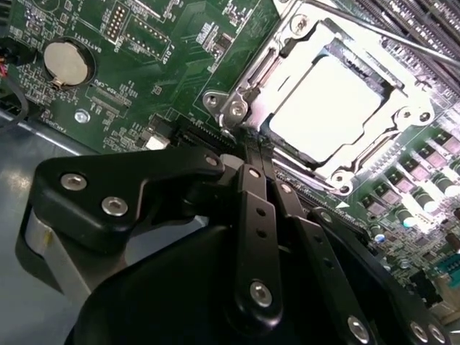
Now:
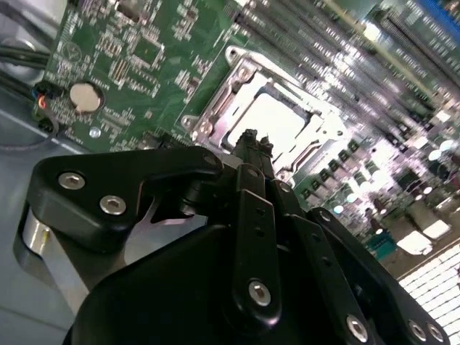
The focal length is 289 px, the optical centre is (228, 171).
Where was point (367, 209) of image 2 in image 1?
[445, 222]
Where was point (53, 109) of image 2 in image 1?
[22, 82]
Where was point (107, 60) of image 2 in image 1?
[97, 7]
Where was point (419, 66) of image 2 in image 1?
out of view
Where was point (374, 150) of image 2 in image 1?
out of view
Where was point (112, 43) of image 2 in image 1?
out of view
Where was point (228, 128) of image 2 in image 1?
[270, 109]
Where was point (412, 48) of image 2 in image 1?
out of view
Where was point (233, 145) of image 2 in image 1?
[275, 132]
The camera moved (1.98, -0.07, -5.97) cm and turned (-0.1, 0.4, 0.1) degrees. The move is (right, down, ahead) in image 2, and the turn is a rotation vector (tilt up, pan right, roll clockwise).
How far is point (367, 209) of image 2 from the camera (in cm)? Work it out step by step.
In image 1: (445, 222)
Lens distortion: small
Corrected for the turn = (445, 222) rotated by (0.1, -0.4, -0.1) degrees = (442, 221)
Shift in x = 442 − 367 = 75 px
Pixels from centre = 442 − 228 = 214 px
Depth = (focal length × move right − pixels from centre × move ahead) ÷ shift = (289 × 1.98 − 214 × (-5.97)) ÷ 75 = (572.22 − (-1277.58)) ÷ 75 = 1849.8 ÷ 75 = 24.7 cm
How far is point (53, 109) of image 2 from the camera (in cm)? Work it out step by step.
In image 1: (22, 82)
Lens distortion: small
Corrected for the turn = (22, 82) rotated by (0.1, -0.4, -0.1) degrees = (19, 81)
Shift in x = 19 − 53 = -34 px
Pixels from centre = 19 − 228 = -209 px
Depth = (focal length × move right − pixels from centre × move ahead) ÷ shift = (289 × 1.98 − (-209) × (-5.97)) ÷ (-34) = (572.22 − 1247.73) ÷ (-34) = -675.51 ÷ (-34) = 19.9 cm
